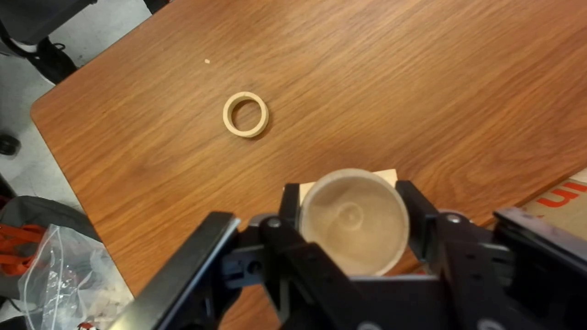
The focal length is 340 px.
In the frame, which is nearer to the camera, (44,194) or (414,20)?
(414,20)

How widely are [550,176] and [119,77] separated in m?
0.401

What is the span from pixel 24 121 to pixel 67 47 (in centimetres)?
28.9

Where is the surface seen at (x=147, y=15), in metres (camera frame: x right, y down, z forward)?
(-0.451, -0.465, 1.041)

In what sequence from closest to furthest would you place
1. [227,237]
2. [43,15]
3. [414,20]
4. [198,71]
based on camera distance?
[227,237], [414,20], [198,71], [43,15]

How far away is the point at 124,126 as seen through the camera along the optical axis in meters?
0.328

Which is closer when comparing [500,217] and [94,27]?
[500,217]

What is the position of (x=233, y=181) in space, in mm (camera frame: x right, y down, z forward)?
(-56, 15, 314)

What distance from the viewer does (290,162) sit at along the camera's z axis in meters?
0.308

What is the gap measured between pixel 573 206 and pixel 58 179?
129.5cm

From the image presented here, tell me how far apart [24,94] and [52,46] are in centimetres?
29.5

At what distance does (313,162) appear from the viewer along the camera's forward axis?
0.306 metres

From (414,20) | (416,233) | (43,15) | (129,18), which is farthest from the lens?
(129,18)

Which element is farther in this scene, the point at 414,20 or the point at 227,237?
the point at 414,20

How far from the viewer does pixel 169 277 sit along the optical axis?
0.088 metres

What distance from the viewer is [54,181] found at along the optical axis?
3.616ft

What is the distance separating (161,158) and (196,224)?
0.236 ft

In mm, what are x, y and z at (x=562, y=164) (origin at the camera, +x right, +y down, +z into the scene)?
(225, -1, 282)

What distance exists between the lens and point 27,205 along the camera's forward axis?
96.5 centimetres

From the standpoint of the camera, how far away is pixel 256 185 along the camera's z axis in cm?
31.1

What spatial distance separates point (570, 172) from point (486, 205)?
7.2 cm

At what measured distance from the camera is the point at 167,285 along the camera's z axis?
0.085 metres

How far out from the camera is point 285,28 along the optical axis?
31.2 cm
